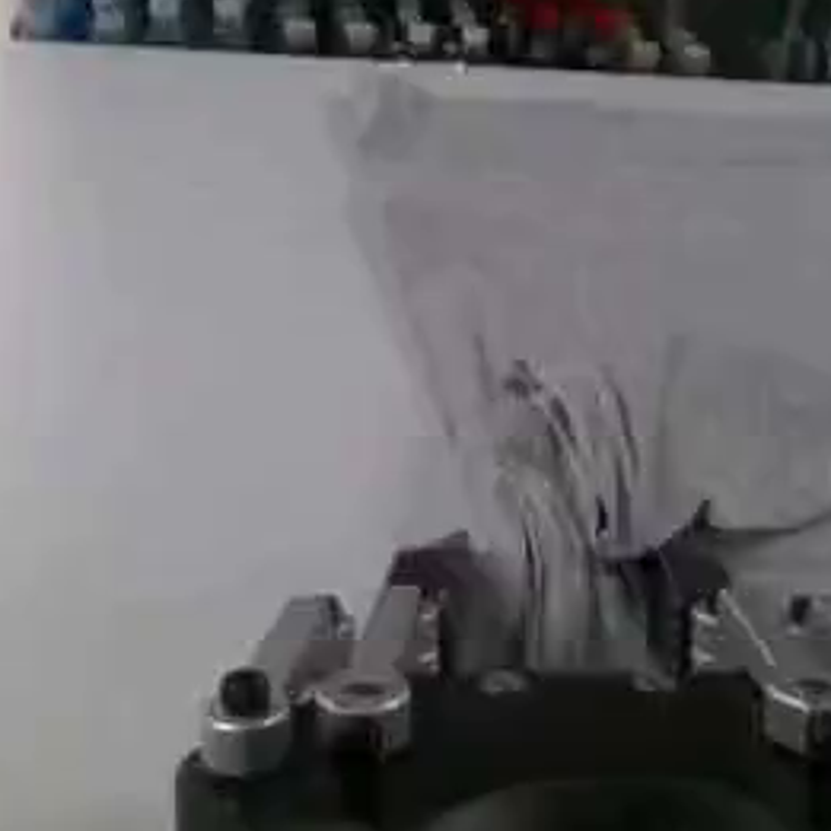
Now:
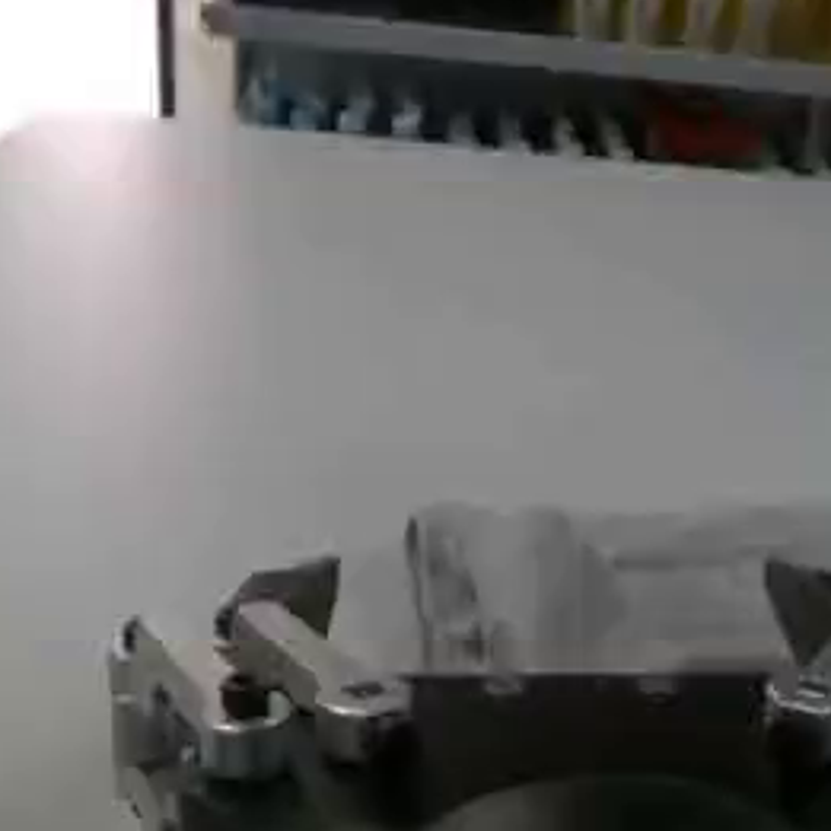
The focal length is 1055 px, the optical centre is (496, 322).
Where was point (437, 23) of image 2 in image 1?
out of view
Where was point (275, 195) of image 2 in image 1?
[71, 146]
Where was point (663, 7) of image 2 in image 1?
out of view
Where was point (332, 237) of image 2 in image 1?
[156, 208]
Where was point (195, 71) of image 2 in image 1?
out of view
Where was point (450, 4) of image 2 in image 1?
out of view
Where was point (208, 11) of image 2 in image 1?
out of view
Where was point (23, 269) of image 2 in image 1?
out of view
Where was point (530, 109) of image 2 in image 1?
out of view
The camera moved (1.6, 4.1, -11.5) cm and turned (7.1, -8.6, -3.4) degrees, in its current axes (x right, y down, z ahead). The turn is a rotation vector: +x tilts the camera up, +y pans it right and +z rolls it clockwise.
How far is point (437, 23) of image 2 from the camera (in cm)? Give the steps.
In image 1: out of view, so can't triangulate
Depth by eye ≈ 131.0 cm
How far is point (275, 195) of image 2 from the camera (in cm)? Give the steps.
In image 1: (71, 146)
Lens distortion: small
Without the rotation = (71, 146) rotated by (-7.1, 8.6, 3.4) degrees = (257, 265)
Parallax in y = 265 - 195 = 70 px
Pixels from centre = 265 - 322 = -57 px
Depth = (focal length × move down - pixels from centre × move ahead) / parallax = (1055 × 4.1 - (-57) × (-11.5)) / 70 = (4325.5 - 655.5) / 70 = 3670 / 70 = 52.4 cm
